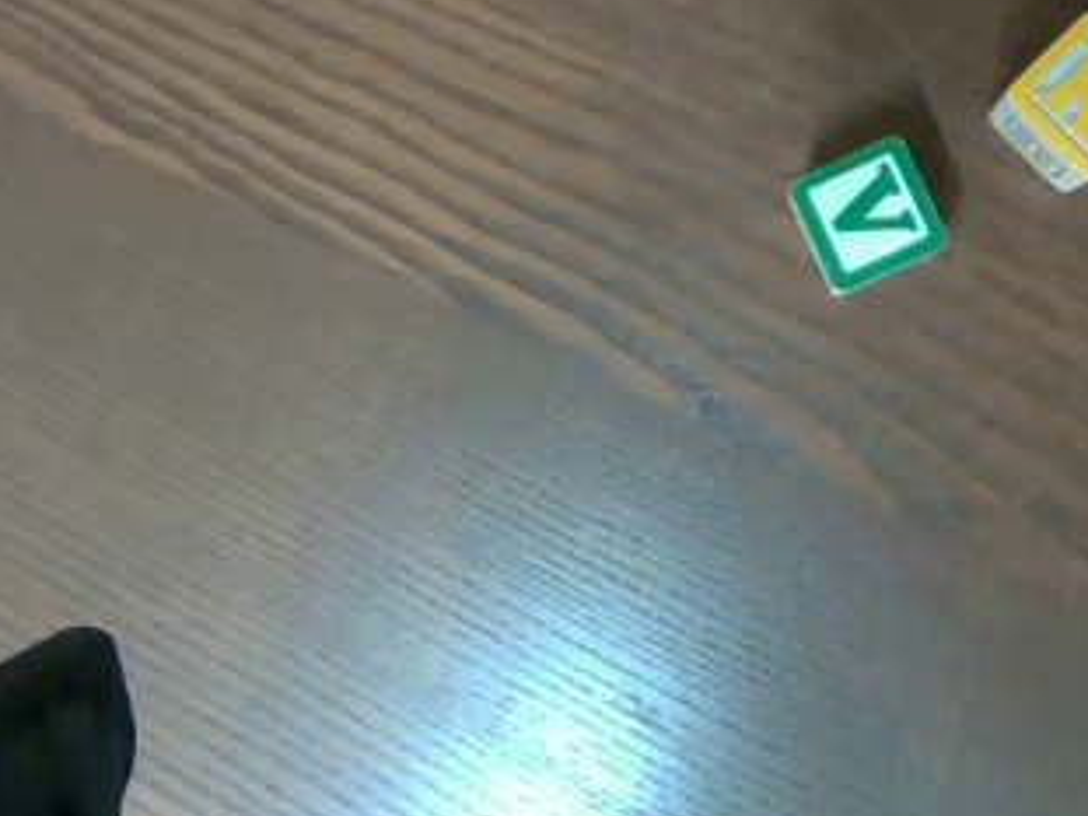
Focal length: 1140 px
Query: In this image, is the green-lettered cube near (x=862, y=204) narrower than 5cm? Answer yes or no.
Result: yes
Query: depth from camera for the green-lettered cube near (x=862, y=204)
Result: 28.0cm
